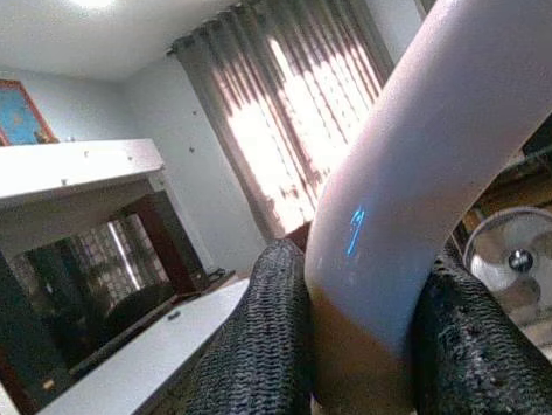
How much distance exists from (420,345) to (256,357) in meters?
0.03

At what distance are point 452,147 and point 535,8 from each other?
0.068ft

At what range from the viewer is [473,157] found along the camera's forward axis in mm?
67

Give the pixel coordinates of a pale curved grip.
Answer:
(454, 149)

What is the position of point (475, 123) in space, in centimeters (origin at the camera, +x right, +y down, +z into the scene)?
(2.8, -1.2, 6.6)

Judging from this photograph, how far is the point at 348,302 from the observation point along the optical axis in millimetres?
72

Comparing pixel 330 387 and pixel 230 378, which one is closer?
pixel 230 378

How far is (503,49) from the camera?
0.206 ft

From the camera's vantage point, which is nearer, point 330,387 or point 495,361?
point 495,361

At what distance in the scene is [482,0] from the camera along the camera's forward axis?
63mm

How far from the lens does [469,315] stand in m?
0.06

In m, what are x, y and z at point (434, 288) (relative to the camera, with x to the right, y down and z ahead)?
(0.024, 0.012, 0.071)

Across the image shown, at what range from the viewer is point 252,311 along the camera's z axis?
0.232ft

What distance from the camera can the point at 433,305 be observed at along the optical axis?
6.8cm

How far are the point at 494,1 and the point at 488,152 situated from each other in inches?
0.80

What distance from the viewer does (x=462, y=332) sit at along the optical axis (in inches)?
2.42
